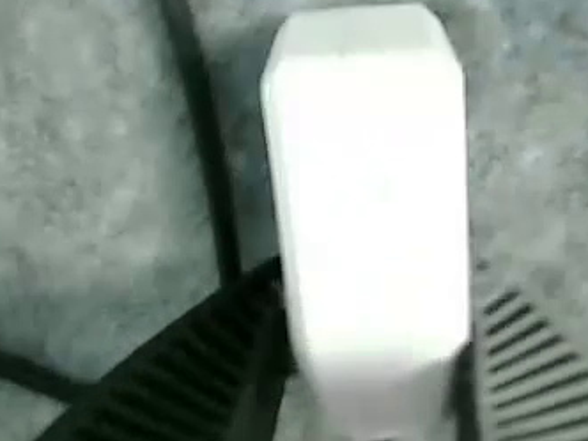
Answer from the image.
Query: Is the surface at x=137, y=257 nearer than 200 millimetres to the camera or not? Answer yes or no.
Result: Yes.
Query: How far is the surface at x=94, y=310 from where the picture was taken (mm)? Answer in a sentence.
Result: Relative to the camera, the surface at x=94, y=310 sits at a depth of 129 millimetres.
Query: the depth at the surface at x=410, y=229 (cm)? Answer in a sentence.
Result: The camera sees the surface at x=410, y=229 at a depth of 9.4 centimetres.
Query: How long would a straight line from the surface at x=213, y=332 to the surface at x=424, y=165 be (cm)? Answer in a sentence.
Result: The vector from the surface at x=213, y=332 to the surface at x=424, y=165 has a length of 3.9 centimetres.
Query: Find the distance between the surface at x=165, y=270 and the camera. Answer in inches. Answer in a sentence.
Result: The range from the camera to the surface at x=165, y=270 is 4.9 inches.
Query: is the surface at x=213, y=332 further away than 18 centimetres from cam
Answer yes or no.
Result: No.
